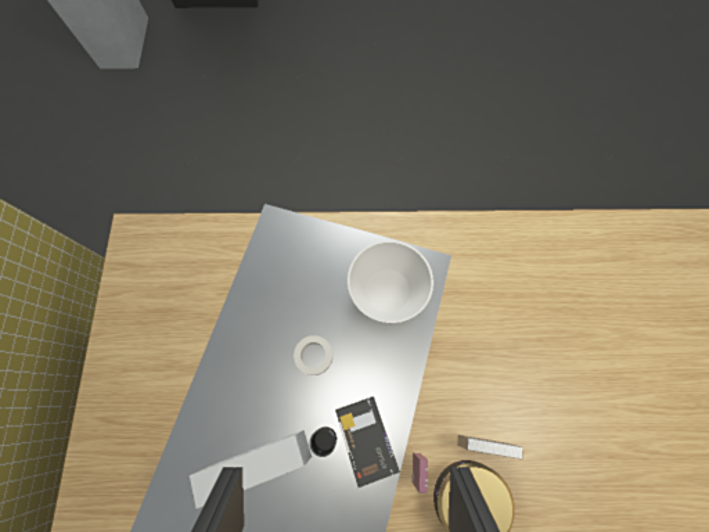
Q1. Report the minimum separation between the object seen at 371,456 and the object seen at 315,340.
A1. Approximately 47 mm

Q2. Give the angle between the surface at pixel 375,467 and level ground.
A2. Approximately 0 deg

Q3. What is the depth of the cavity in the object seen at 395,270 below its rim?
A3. Approximately 49 mm

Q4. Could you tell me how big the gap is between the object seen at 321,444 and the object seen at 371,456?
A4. Approximately 12 mm

